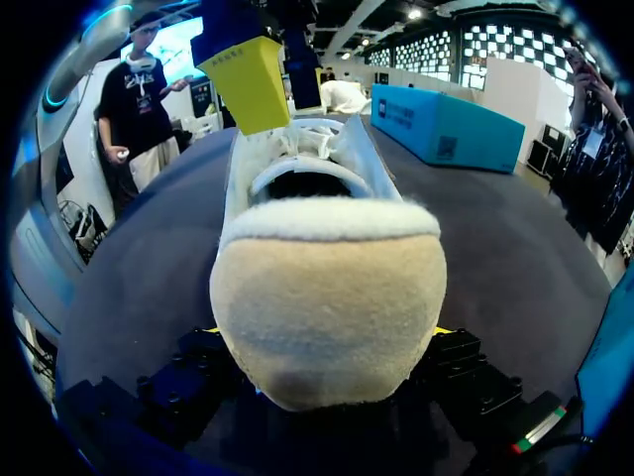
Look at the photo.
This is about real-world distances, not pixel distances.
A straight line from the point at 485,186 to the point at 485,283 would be 243 millimetres long.
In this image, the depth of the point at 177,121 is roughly 2313 millimetres.
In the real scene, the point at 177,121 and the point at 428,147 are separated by 3855 millimetres, point to point.
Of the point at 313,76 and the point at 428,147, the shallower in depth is the point at 313,76.
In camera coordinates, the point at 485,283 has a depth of 154 millimetres.
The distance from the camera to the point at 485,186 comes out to 295 millimetres.
